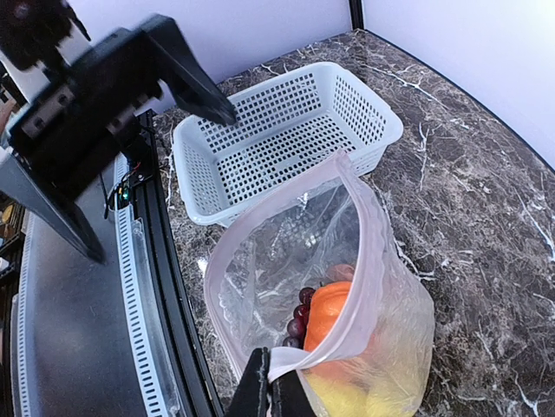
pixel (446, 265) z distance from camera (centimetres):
37.6
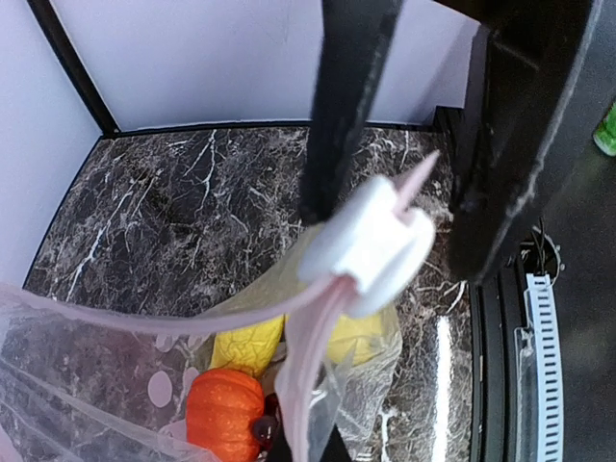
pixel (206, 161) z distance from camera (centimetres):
53.4
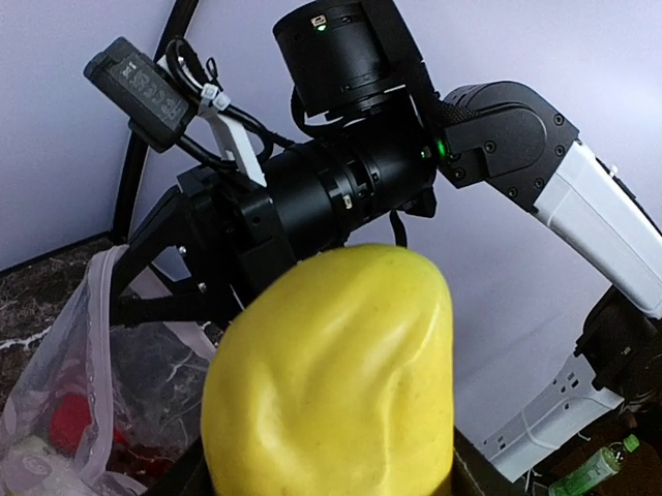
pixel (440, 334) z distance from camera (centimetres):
6.6
